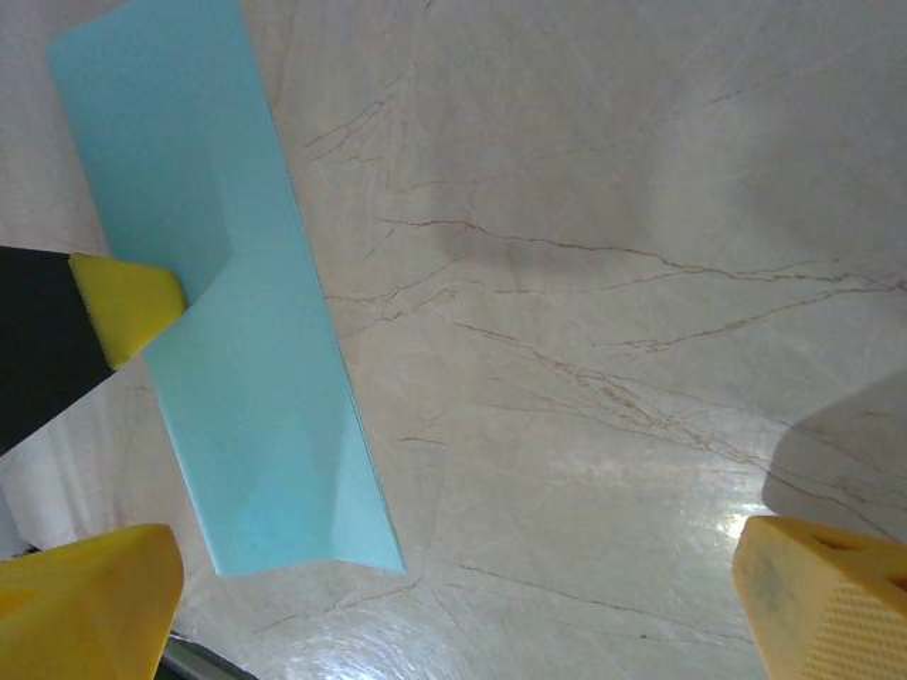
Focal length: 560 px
[request] State whether the light turquoise paper located at (159, 84) appears left or right of the gripper.
[reply] left
[request] by how far is the light turquoise paper located at (159, 84) above or below the gripper axis in the wrist cam image
A rough figure will do.
[reply] up 7 cm
[request] Give me the range from the camera to the light turquoise paper located at (159, 84). A rough figure will do.
[reply] about 19 cm
